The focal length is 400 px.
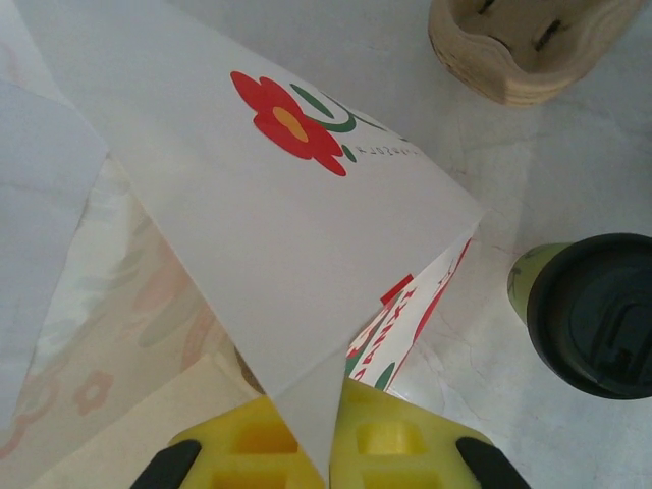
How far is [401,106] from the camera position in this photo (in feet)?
1.077

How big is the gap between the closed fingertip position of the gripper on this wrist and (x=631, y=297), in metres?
0.187

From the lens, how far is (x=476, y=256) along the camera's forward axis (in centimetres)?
32.7

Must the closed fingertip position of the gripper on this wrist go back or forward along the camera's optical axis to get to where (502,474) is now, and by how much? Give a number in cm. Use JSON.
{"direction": "back", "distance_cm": 3.9}

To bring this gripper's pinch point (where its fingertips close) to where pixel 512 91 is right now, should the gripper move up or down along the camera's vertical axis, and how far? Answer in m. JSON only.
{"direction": "up", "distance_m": 0.131}

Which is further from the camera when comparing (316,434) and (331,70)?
(331,70)

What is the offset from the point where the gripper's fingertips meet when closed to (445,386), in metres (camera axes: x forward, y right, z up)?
(0.246, 0.104, -0.085)

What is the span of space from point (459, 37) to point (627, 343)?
0.637 feet

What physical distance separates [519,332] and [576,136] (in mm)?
161

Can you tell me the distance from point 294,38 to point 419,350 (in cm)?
28.7

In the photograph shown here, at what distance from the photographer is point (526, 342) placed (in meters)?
0.325

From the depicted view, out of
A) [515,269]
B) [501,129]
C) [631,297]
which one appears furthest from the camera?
[501,129]

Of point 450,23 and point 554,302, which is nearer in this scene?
point 554,302

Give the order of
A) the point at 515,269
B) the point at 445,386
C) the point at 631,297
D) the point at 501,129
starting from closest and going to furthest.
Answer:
1. the point at 631,297
2. the point at 515,269
3. the point at 501,129
4. the point at 445,386

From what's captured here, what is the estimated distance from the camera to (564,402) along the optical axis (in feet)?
1.059

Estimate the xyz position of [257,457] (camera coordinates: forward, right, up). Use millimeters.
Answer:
(59, -10, -32)

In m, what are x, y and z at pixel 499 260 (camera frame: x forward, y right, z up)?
(0.324, 0.145, -0.012)

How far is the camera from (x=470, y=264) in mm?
328

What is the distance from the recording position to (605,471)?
321 millimetres

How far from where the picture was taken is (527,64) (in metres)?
0.270

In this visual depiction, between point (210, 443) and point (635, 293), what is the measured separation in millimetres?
221

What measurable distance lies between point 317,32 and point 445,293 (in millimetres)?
245

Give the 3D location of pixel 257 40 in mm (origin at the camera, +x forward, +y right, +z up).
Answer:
(345, -56, 179)

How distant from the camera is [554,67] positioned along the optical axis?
240mm

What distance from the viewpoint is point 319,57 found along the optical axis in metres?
0.337

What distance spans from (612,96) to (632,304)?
18.6 centimetres

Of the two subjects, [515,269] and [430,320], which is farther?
[430,320]
